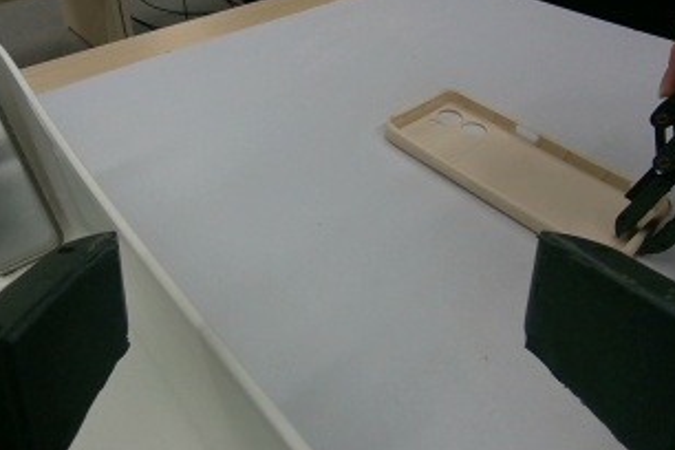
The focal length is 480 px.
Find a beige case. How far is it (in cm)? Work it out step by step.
Pixel: (537, 181)
Edge pixels: (405, 112), (643, 238)
Apparent span = √((643 - 405)² + (238 - 112)²) = 269 px
Real span ≈ 17.0 cm
Distance from the camera = focal length · real span / apparent span = 480 · 17.0 / 269 = 30.3 cm
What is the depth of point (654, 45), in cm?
46.3
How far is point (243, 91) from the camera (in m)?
0.385
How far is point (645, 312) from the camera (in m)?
0.069
